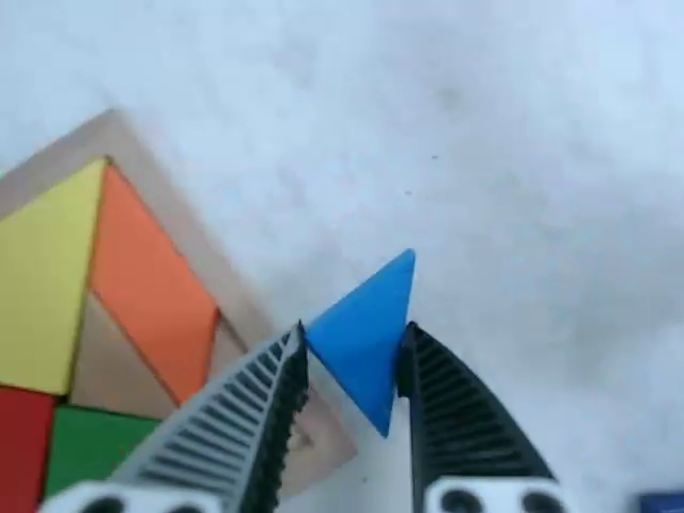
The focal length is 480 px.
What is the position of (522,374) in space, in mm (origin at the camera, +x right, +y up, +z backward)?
(58, -37, -155)

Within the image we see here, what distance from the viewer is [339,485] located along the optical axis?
6.05 inches

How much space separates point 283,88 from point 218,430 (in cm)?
10.0

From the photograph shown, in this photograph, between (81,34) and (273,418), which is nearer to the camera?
(273,418)

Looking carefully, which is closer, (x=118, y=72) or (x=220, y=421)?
(x=220, y=421)

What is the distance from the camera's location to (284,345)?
115 mm

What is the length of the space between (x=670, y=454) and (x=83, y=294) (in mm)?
191

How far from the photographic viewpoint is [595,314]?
0.510 feet

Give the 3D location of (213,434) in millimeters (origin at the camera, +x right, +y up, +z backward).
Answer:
(-24, -32, -89)

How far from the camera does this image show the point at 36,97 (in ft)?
0.461

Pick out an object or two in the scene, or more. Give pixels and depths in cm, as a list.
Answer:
- square wooden tray [167, 214]: 13.6 cm
- white worktop [513, 128]: 15.0 cm
- yellow triangle [43, 278]: 13.3 cm

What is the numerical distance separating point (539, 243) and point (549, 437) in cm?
6.3

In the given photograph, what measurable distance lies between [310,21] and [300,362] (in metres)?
0.100

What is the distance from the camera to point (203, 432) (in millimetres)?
88

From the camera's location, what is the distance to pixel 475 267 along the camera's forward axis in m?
0.152

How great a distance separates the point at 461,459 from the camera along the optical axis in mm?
85

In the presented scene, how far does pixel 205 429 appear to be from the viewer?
3.57 inches
